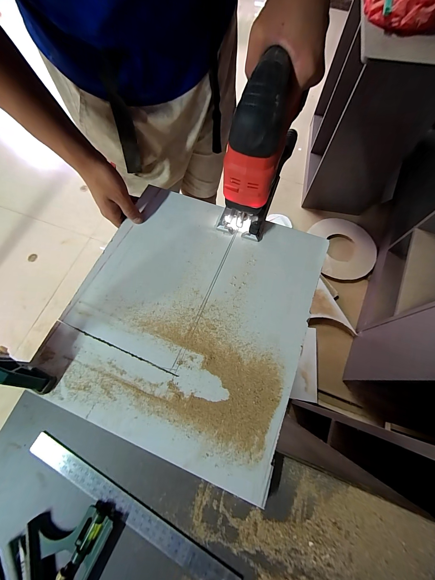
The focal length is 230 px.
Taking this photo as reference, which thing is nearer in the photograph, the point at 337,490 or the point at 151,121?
the point at 337,490

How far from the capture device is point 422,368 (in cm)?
67.9

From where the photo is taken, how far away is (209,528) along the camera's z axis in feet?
0.932

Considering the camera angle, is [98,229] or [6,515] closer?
[6,515]

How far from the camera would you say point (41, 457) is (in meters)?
0.312

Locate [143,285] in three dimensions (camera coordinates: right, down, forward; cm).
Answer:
(-12.1, -0.8, 38.2)

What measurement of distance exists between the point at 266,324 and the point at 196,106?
1.440ft

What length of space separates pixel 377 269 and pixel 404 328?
1.483 feet

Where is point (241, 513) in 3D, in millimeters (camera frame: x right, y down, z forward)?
(29, 277, 289)

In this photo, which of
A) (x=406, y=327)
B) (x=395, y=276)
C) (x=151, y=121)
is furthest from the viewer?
(x=395, y=276)

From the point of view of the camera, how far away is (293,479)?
0.298m

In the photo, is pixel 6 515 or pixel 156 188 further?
pixel 156 188

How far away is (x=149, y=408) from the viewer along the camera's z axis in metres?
0.315

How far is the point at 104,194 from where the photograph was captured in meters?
0.378

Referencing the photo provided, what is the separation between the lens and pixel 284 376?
1.071 ft

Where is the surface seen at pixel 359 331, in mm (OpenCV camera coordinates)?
(644, 190, 1062)

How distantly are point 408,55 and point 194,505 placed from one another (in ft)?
4.200

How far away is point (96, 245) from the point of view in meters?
1.340

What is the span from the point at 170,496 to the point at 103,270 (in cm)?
33.7

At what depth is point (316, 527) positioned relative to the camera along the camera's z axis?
0.923 feet

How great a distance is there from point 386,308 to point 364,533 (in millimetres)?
837

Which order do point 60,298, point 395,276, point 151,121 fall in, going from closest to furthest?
point 151,121 → point 395,276 → point 60,298

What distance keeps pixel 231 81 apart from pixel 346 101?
2.080ft
